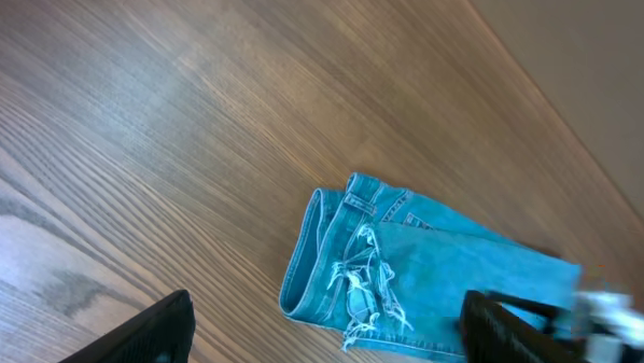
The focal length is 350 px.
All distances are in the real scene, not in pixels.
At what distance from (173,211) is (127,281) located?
0.285 ft

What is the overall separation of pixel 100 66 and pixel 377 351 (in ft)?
1.575

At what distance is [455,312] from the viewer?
1.574 feet

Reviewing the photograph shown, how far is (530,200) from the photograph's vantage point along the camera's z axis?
567mm

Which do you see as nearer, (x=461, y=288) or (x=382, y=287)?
(x=382, y=287)

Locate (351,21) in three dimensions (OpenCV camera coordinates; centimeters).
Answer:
(4.0, -21.4, 46.6)

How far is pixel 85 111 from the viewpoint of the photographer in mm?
366

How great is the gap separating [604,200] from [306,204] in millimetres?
577

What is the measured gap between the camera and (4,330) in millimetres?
343

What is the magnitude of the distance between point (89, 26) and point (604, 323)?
0.557 metres

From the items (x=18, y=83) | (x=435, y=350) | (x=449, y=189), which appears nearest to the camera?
(x=18, y=83)

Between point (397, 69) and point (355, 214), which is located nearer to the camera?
point (355, 214)

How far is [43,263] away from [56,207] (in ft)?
0.186

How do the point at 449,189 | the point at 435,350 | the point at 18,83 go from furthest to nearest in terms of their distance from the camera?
the point at 449,189 > the point at 435,350 > the point at 18,83

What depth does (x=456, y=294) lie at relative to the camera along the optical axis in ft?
1.590

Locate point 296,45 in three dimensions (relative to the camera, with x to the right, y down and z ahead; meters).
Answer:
(-0.031, -0.170, 0.440)

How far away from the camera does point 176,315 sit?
0.279ft

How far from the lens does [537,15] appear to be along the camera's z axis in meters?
0.477

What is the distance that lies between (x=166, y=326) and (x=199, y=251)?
1.115 ft

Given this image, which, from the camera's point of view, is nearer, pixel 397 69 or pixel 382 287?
pixel 382 287

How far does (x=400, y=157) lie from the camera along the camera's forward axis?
0.486 m

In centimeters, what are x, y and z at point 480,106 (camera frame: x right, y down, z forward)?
(24.7, -11.7, 53.5)

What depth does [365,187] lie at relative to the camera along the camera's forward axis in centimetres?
41.8
